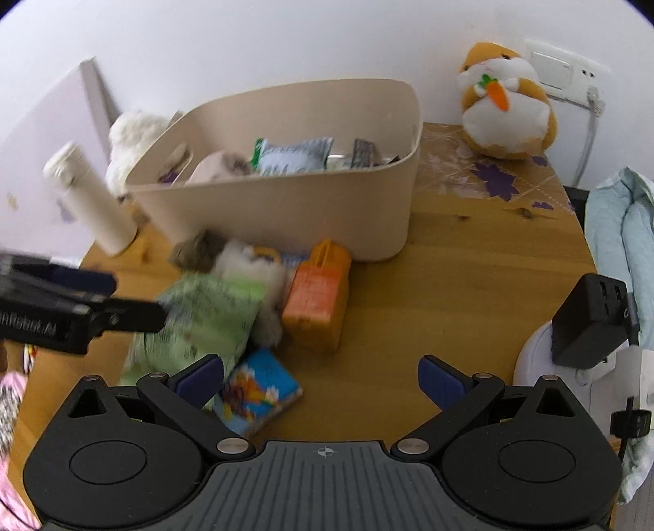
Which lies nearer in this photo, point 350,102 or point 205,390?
point 205,390

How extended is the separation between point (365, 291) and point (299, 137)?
237 mm

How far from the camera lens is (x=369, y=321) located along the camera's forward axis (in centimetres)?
25.6

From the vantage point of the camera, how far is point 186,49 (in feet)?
1.173

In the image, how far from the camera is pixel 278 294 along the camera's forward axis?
0.225m

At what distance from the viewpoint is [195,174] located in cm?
25.8

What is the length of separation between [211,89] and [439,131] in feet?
1.305

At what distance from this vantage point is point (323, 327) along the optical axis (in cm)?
20.9

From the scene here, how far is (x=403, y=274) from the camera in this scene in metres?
0.275

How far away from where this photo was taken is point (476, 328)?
0.768 feet

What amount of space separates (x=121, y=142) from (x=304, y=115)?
31.8 centimetres

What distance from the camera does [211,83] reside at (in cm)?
41.9

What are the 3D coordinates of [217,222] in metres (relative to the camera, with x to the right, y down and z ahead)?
(-0.094, -0.059, 0.252)

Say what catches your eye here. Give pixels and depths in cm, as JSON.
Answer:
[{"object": "silver-and-green pouch", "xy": [292, 159], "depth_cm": 30.0}, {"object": "carrot", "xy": [504, 101], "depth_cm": 26.6}, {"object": "white bottle", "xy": [90, 204], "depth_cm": 29.7}, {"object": "orange box", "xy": [315, 298], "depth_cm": 21.6}, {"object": "small blue packet", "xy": [260, 391], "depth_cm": 19.8}, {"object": "beige bin", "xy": [286, 212], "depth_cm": 22.6}]

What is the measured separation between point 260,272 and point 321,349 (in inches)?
3.10

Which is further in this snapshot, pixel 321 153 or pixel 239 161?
pixel 321 153

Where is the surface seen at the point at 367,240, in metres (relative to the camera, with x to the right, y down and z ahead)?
(0.036, -0.040, 0.248)

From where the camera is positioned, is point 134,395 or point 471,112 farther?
point 471,112
